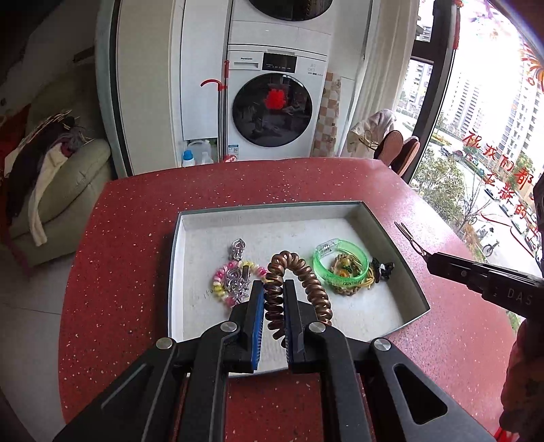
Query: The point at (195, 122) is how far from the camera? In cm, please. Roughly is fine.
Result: 108
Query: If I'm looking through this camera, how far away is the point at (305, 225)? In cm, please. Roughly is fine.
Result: 32
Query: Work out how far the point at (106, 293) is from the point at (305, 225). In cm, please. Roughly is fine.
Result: 31
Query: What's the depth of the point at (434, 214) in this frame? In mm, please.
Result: 404
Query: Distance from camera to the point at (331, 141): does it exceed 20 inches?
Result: Yes.
